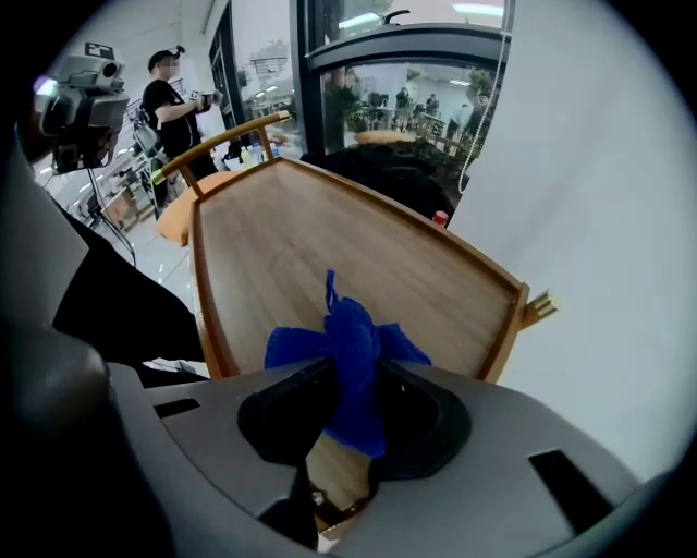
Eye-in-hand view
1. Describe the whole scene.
A gripper holds a blue cloth over a wooden tray-like surface with raised edges and handles at its ends. Behind it are dark-framed windows and a white wall, and a person in a cap stands in the background on the left holding a device.
2. Looking at this photo, what's the depth of the spot at (354, 324)? Use metres. Number only.
0.102
3. Camera distance of the spot at (214, 246)? Use metres. Number only.
0.214
4. Looking at this photo, what's the depth of the blue cloth near (352, 338)? Use metres. Number only.
0.098
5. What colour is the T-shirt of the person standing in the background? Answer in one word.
Black
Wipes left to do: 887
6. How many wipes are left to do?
There are 887 wipes left to do.
7. Work out whether the spot at (282, 204) or the spot at (361, 183) is the more distant one.
spot at (361, 183)
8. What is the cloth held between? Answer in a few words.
The gripper's two black fingers
